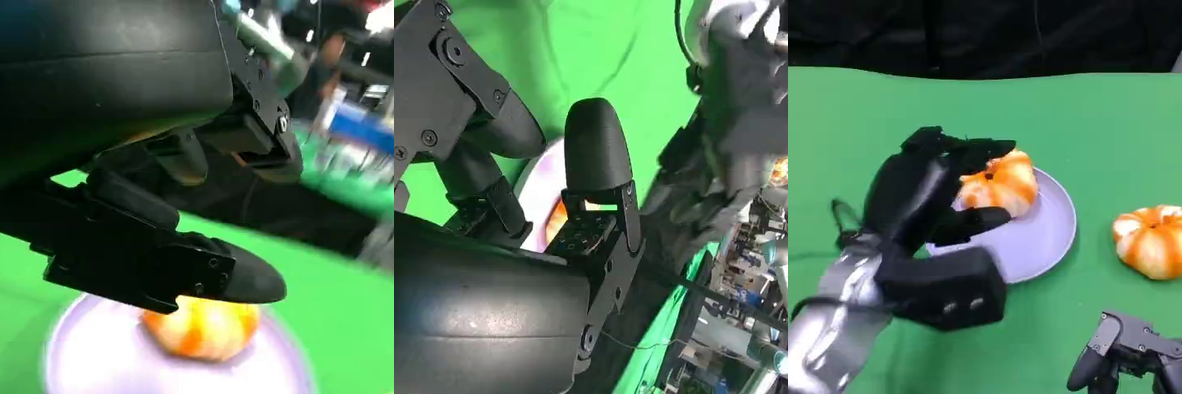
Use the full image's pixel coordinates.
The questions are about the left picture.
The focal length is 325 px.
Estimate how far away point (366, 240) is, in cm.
95.6
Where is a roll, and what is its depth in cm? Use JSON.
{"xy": [204, 327], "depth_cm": 24.8}
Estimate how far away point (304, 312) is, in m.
0.376
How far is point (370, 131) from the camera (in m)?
0.939
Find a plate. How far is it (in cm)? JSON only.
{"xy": [71, 354], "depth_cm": 22.0}
